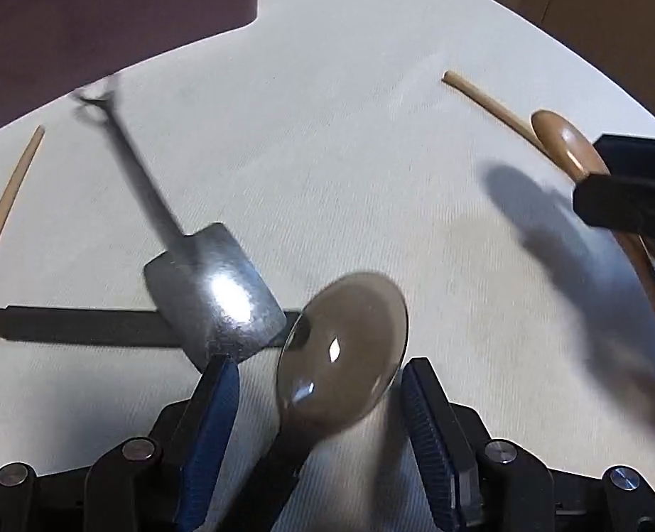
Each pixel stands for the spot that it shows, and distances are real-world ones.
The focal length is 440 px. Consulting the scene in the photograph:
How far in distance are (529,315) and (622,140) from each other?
0.077m

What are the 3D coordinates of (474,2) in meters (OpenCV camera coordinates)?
(0.111, -0.195, 0.270)

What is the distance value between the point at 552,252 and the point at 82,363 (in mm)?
174

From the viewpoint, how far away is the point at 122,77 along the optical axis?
19.4 centimetres

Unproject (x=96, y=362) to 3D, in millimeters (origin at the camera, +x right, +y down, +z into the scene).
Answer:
(-73, 31, 122)

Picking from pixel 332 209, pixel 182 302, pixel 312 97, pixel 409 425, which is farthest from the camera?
pixel 312 97

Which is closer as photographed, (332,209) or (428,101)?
(332,209)

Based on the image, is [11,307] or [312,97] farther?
[312,97]

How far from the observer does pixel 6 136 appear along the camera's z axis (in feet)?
0.557

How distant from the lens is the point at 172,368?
12.4 centimetres

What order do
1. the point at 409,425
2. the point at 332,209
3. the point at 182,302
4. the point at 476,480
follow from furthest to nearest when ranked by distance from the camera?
the point at 332,209 → the point at 182,302 → the point at 409,425 → the point at 476,480

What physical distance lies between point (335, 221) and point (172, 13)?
14.6cm

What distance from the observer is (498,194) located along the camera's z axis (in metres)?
0.169

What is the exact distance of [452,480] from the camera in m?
0.073

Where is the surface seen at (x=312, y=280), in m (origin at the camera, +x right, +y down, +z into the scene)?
(-0.005, 0.005, 0.143)

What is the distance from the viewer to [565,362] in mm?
133

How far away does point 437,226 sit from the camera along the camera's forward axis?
158mm

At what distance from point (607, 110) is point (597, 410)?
0.189 meters

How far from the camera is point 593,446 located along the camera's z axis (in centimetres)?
11.8

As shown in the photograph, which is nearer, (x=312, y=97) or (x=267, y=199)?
(x=267, y=199)

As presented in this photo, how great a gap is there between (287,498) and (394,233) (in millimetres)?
96

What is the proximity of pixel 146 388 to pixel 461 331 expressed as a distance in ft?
0.330

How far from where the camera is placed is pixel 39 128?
169 mm
